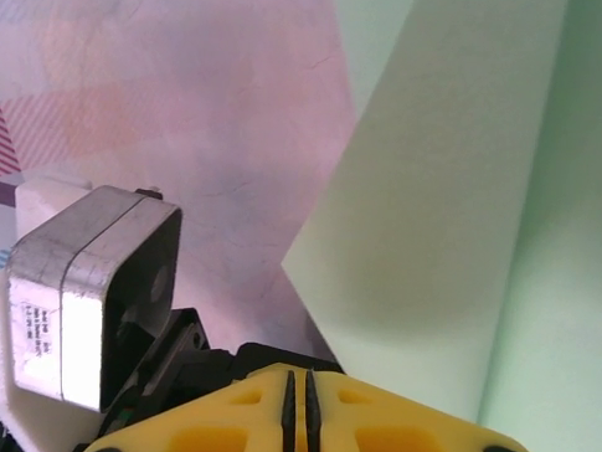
1. From the camera, how far is the paper at (497, 160)? Measure in cm. Digits only.
11.1
2. So how far is the paper at (497, 160) from the surface at (50, 407)? Measure in cm. Digits only.
12.8
3. Find the distance between the surface at (245, 270) and the surface at (195, 63). Measure in cm. Digits only.
8.9
4. Note to self: check how much farther the surface at (287, 162) is from the camera than the surface at (476, 260). Measure in cm. Digits only.
4.3
5. Estimate the camera's range to the surface at (50, 407). Measure in cm. Digits only.
12.7
